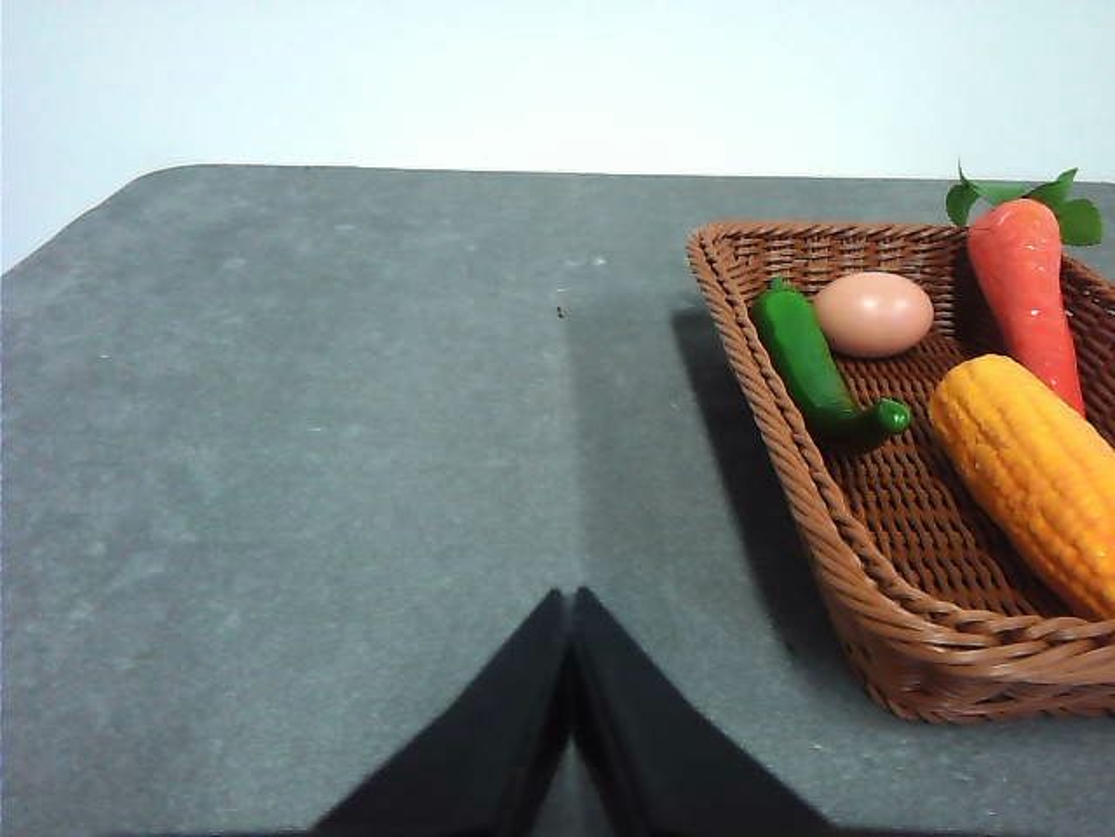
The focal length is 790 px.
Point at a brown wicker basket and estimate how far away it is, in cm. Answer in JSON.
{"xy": [793, 473], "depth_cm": 24.9}
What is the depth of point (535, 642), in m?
0.101
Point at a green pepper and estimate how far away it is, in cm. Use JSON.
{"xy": [810, 358], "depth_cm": 36.1}
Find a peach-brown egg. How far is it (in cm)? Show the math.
Location: (871, 314)
Edge pixels: (816, 315), (934, 315)
Size in the image = 934 − 816 = 118 px
True size ≈ 5.9 cm
Depth = focal length × true size ÷ size in the image = 790 × 5.9 ÷ 118 = 39.5 cm
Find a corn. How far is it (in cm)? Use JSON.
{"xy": [1032, 473], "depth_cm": 27.4}
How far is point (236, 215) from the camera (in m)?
0.613
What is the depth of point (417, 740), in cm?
8.0
